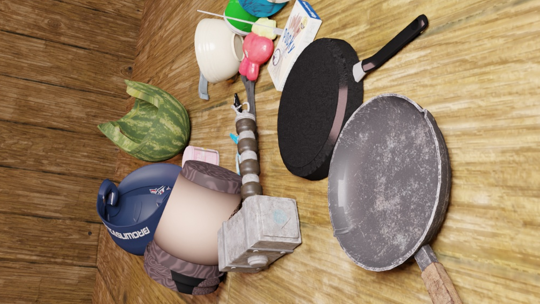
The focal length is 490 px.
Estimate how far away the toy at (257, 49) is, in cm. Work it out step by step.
Edges: (264, 17), (252, 81)
True size parallel to the image plane ≈ 13.5 cm
Size in the image = sqrt((264 - 252)^2 + (81 - 17)^2) = 65 px
Distance = focal length * true size / size in the image = 490 * 13.5 / 65 = 101.8 cm
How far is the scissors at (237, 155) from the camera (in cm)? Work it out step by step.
Edges: (231, 133), (239, 174)
True size parallel to the image plane ≈ 8.6 cm
Size in the image = sqrt((239 - 231)^2 + (174 - 133)^2) = 42 px
Distance = focal length * true size / size in the image = 490 * 8.6 / 42 = 100.3 cm
